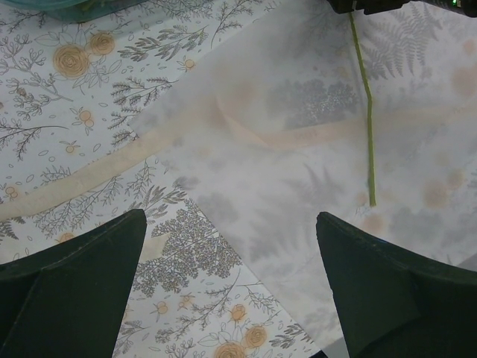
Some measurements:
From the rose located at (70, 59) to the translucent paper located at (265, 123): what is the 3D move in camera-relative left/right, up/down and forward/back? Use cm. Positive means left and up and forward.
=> (-23.1, -6.8, 3.7)
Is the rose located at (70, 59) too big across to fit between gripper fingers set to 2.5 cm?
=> Yes.
